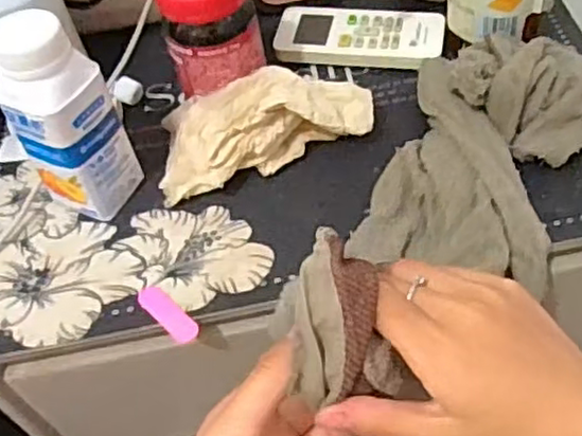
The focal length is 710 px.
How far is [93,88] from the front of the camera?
0.424 metres

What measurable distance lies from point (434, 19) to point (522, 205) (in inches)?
7.35

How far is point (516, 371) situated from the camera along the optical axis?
29.1 cm

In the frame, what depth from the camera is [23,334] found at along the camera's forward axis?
0.437 metres

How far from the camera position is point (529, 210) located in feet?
1.402

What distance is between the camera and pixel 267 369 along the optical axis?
0.289 meters

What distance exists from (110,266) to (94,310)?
0.100ft

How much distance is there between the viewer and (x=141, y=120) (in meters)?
0.538

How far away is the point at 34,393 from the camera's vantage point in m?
0.516

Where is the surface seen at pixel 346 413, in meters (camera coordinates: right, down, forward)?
(0.024, 0.080, 0.300)

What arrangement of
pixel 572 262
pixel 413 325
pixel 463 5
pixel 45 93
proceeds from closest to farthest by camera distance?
pixel 413 325 < pixel 45 93 < pixel 572 262 < pixel 463 5

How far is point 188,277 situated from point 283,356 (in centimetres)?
16.6

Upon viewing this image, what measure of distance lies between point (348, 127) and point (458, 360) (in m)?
0.224

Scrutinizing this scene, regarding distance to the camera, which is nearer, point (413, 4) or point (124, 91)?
point (124, 91)

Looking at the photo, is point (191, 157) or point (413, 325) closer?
point (413, 325)

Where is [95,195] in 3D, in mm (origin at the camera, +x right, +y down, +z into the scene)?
(-121, -16, 462)

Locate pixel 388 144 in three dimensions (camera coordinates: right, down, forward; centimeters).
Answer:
(6.8, -5.1, 48.2)

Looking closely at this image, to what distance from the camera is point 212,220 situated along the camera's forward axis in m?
0.471

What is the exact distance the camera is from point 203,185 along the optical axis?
0.472 metres

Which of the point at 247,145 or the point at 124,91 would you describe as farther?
the point at 124,91

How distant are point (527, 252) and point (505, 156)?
6.6 centimetres

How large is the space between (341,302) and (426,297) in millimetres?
42

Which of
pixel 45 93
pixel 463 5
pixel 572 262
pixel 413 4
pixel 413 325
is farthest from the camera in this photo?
pixel 413 4
